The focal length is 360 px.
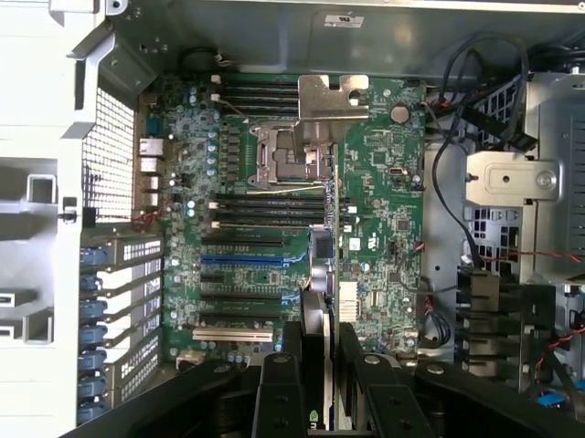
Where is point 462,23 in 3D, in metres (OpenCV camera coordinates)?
(0.134, -0.158, 0.282)

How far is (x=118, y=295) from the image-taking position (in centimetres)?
29.7

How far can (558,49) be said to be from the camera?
31.1cm

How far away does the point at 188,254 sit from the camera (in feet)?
1.30

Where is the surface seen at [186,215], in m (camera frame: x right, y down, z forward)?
(-0.117, -0.008, 0.395)

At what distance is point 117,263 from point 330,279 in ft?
0.67

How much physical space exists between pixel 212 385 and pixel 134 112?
1.099ft

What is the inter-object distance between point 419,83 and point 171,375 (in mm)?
418

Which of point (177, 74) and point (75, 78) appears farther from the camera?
point (177, 74)

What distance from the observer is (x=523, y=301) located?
32.2 centimetres

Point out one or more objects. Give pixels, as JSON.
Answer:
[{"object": "CPU socket", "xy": [291, 156]}, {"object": "gpu", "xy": [326, 265]}]

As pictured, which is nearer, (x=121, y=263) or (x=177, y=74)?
(x=121, y=263)

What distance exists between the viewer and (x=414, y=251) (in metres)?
0.40

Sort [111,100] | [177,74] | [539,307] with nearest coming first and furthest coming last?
1. [111,100]
2. [539,307]
3. [177,74]

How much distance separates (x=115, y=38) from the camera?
0.26 metres

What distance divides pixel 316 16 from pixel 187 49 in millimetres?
139

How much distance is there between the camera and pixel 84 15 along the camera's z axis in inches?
9.78

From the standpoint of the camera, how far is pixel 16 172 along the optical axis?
1.330 ft
